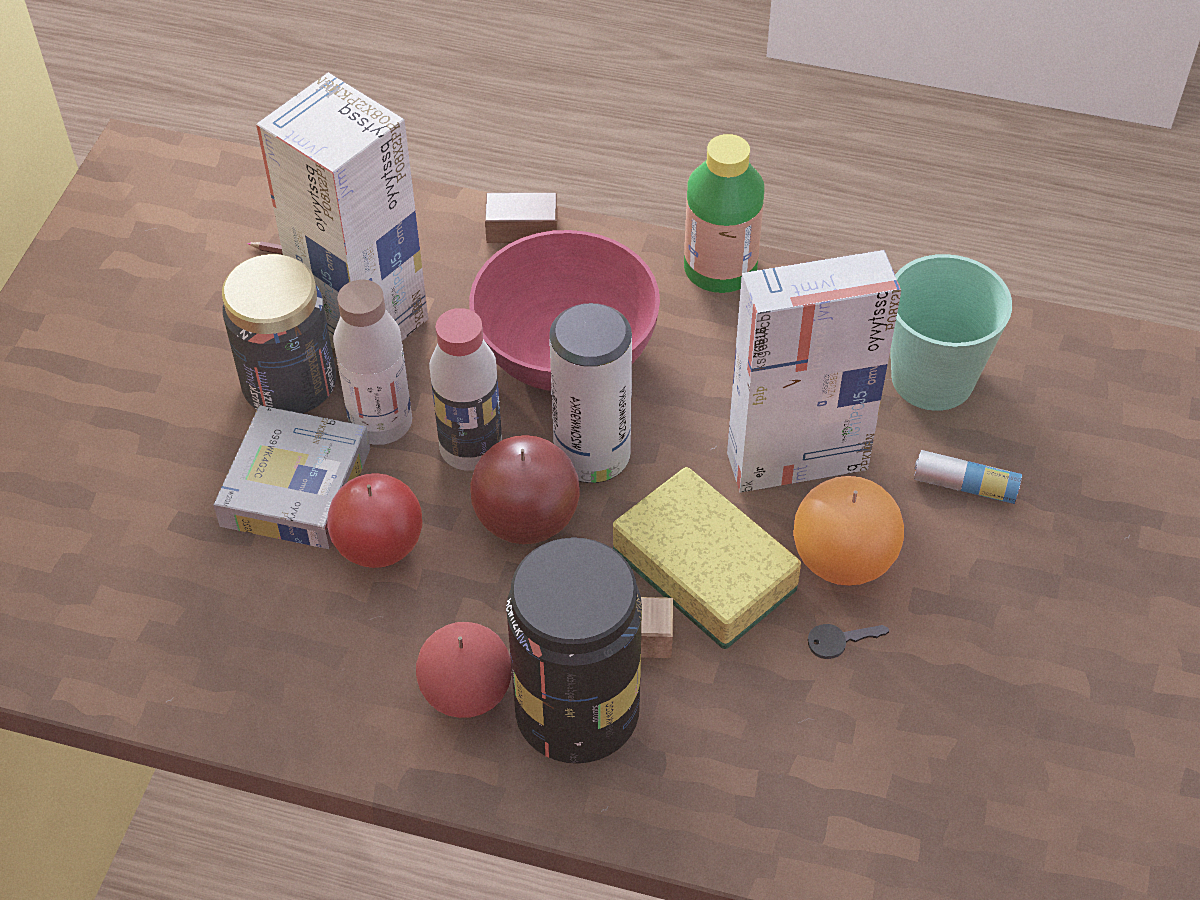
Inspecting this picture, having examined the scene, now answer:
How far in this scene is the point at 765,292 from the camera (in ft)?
3.679

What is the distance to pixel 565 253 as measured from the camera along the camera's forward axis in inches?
52.85

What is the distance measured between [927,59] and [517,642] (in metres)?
1.842

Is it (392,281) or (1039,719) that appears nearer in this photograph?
(1039,719)

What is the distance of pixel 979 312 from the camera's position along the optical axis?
1.291m

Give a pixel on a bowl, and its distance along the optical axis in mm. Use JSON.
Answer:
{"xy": [552, 286], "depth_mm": 1352}

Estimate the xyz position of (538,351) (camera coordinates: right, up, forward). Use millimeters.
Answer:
(-45, 72, 1332)

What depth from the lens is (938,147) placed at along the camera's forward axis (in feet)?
8.660

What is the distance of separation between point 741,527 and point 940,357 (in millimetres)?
183

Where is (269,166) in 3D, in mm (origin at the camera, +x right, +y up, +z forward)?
(-221, 189, 1222)

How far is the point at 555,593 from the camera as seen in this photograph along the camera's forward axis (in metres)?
1.040

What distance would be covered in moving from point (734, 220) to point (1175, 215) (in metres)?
1.440

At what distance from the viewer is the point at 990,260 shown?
98.62 inches

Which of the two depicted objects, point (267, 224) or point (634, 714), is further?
point (267, 224)

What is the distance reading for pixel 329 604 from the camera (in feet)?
3.957

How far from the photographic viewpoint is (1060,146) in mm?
2640

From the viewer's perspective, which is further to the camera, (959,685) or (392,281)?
(392,281)

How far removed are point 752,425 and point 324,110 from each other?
13.74 inches
